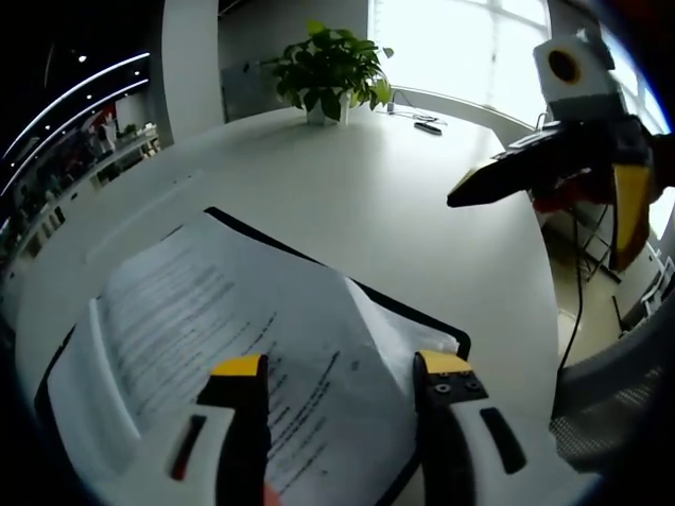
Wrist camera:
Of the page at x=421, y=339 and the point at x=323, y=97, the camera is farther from the point at x=323, y=97.
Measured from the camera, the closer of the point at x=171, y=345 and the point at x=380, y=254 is the point at x=171, y=345.
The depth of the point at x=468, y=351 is 12.5 cm.
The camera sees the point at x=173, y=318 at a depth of 13.0 cm.
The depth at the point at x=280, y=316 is 14.0 cm.
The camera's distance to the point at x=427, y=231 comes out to 22.0 cm.
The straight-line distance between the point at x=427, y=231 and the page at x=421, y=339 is 12.7 cm.
